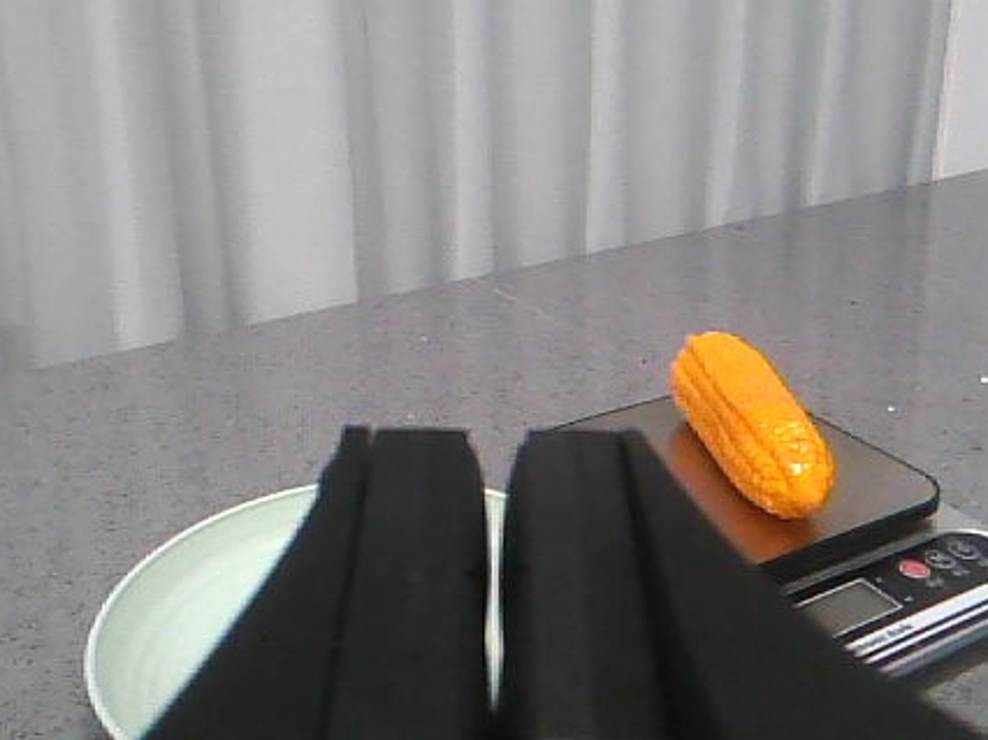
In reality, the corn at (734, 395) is 4.4 centimeters wide.
